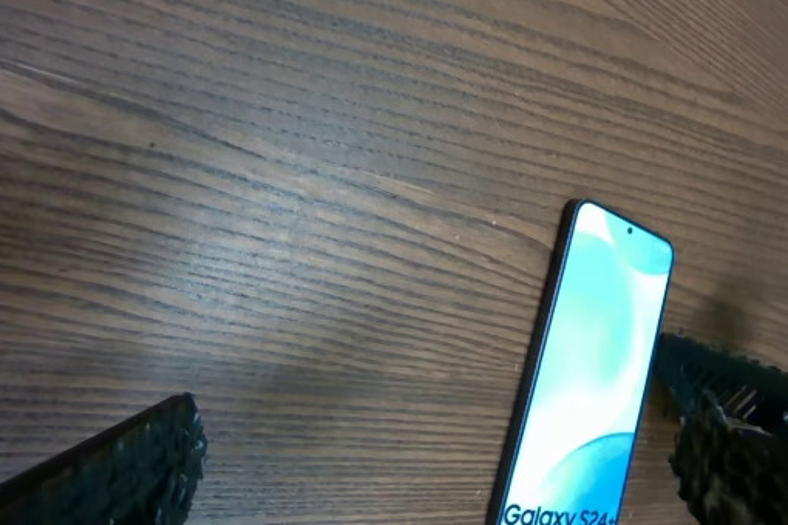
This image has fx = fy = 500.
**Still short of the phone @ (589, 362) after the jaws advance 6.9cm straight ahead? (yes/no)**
Yes

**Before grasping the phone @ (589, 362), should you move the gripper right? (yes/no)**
Yes

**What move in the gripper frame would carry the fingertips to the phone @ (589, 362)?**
6.6cm right, 7.9cm down, 11.7cm forward

